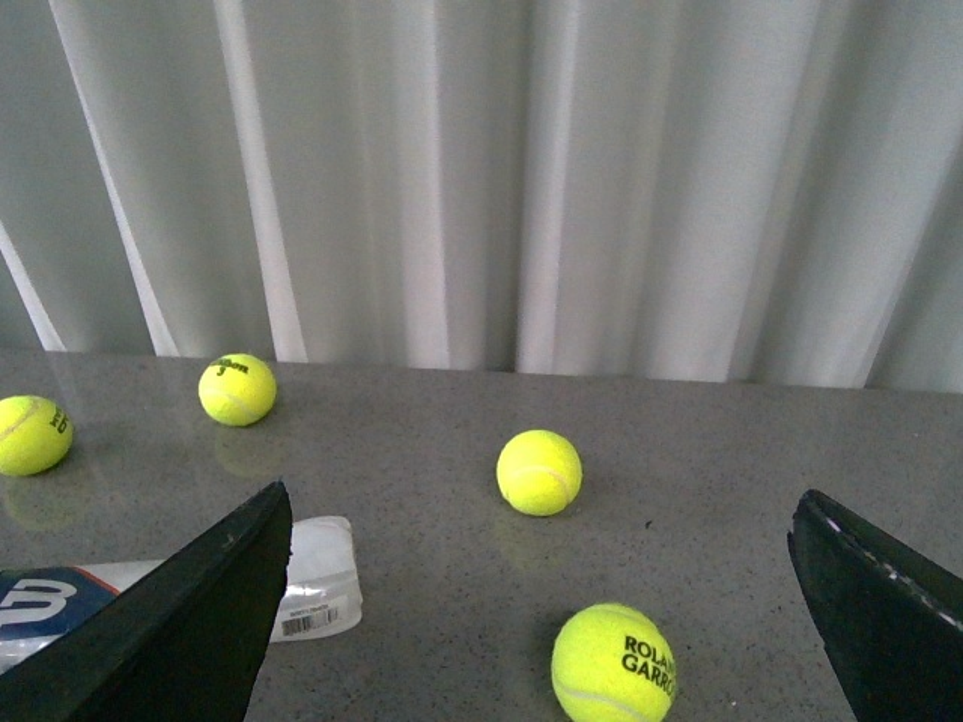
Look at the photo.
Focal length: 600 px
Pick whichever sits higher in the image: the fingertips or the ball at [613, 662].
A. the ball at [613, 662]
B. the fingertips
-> B
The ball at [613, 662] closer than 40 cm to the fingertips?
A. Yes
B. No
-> A
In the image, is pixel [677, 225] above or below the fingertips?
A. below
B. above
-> B
